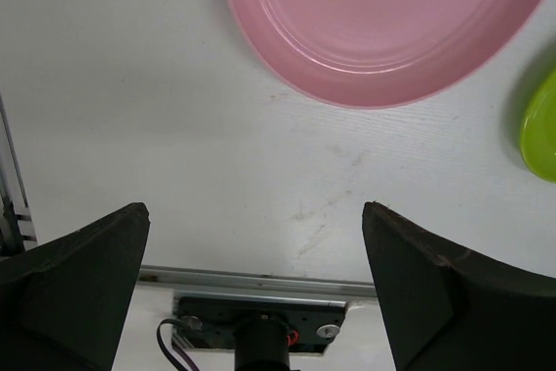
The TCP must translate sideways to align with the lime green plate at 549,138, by 0.241 meters to the right.
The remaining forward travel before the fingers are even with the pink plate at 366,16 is 0.158 meters.
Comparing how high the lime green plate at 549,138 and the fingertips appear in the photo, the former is higher.
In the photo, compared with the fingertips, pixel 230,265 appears lower.
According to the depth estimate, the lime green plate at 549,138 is 0.315 meters from the camera.
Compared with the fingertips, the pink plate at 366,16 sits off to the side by 0.072 meters to the right.
